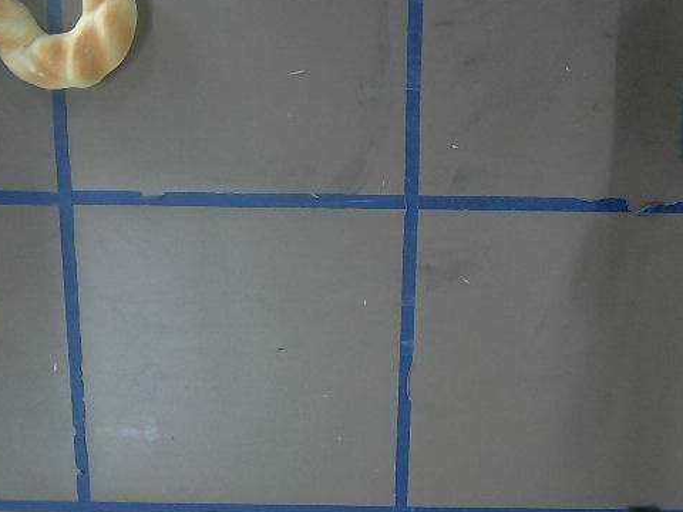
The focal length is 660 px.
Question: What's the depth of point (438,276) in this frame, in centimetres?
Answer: Maybe 47.2 centimetres.

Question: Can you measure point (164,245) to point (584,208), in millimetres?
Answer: Straight line: 298 millimetres.

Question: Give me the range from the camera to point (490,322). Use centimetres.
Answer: I'd estimate 47.5 centimetres.

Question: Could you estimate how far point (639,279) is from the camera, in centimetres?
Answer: Looks like 46.6 centimetres.

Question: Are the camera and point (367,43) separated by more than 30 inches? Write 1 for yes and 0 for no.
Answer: 0

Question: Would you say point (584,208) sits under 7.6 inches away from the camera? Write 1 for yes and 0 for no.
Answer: 0

